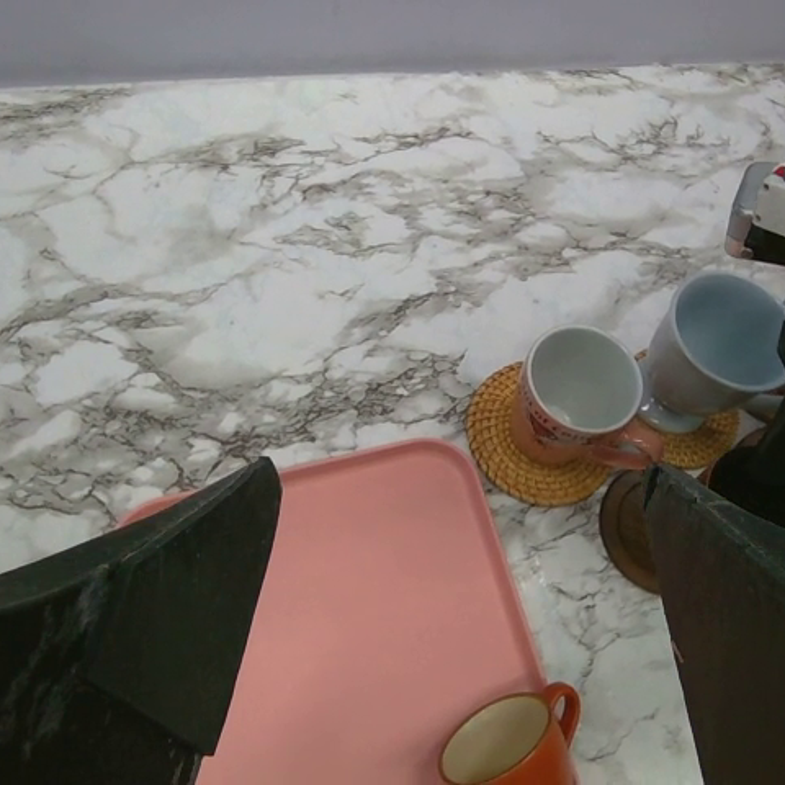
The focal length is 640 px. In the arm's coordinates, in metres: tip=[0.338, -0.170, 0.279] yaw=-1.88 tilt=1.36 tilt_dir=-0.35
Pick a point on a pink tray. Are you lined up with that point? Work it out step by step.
Pink tray: pixel (390, 628)
Going straight down, the gripper lands at: (388, 633)
Error right in the picture: about 0.001 m
Error up in the picture: about 0.003 m
Picture right, in the arm's axes = (cos(yaw), sin(yaw)) = (cos(-1.88), sin(-1.88)) = (-0.304, -0.953)
Picture up, in the arm's axes = (-sin(yaw), cos(yaw)) = (0.953, -0.304)
Move = error right * picture right + error up * picture up = 0.001 * (-0.304, -0.953) + 0.003 * (0.953, -0.304) = (0.003, -0.002) m
Target = tip + move = (0.338, -0.170) + (0.003, -0.002) = (0.341, -0.172) m
Length of the move = sqrt(0.003^2 + (-0.002)^2) = 0.004 m
Lined up (within 0.02 m)? 0.004 < 0.02, so yes
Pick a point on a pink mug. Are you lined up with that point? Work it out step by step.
Pink mug: pixel (574, 408)
Going straight down, the gripper lands at: (388, 633)
Error right in the picture: about 0.104 m
Error up in the picture: about 0.131 m
Picture right, in the arm's axes = (cos(yaw), sin(yaw)) = (cos(-1.88), sin(-1.88)) = (-0.304, -0.953)
Picture up, in the arm's axes = (-sin(yaw), cos(yaw)) = (0.953, -0.304)
Move = error right * picture right + error up * picture up = 0.104 * (-0.304, -0.953) + 0.131 * (0.953, -0.304) = (0.093, -0.139) m
Target = tip + move = (0.338, -0.170) + (0.093, -0.139) = (0.431, -0.309) m
Length of the move = sqrt(0.093^2 + (-0.139)^2) = 0.167 m
Lined up (within 0.02 m)? 0.167 >= 0.02, so no
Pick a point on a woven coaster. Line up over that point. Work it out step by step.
Woven coaster: pixel (545, 486)
Going straight down, the gripper lands at: (388, 633)
Error right in the picture: about 0.097 m
Error up in the picture: about 0.095 m
Picture right, in the arm's axes = (cos(yaw), sin(yaw)) = (cos(-1.88), sin(-1.88)) = (-0.304, -0.953)
Picture up, in the arm's axes = (-sin(yaw), cos(yaw)) = (0.953, -0.304)
Move = error right * picture right + error up * picture up = 0.097 * (-0.304, -0.953) + 0.095 * (0.953, -0.304) = (0.061, -0.121) m
Target = tip + move = (0.338, -0.170) + (0.061, -0.121) = (0.399, -0.291) m
Length of the move = sqrt(0.061^2 + (-0.121)^2) = 0.136 m
Lined up already (within 0.02 m)? 0.136 >= 0.02, so no
